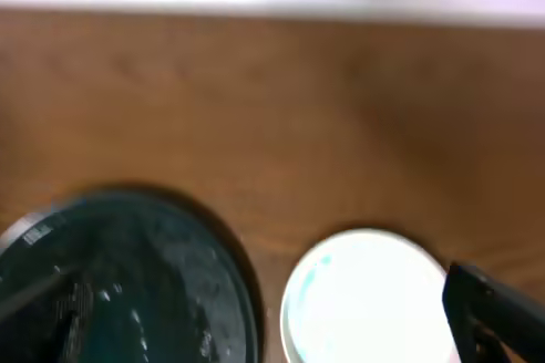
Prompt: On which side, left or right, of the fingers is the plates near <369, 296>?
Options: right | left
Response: right

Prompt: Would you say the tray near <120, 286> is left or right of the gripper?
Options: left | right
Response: left

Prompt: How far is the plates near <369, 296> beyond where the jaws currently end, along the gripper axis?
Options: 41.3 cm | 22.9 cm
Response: 22.9 cm

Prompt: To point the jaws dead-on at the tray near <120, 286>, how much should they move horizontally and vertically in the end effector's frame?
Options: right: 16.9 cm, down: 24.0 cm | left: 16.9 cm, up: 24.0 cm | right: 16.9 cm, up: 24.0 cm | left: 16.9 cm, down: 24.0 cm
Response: left: 16.9 cm, down: 24.0 cm

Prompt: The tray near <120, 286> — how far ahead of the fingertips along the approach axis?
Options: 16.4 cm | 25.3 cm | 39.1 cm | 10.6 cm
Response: 25.3 cm

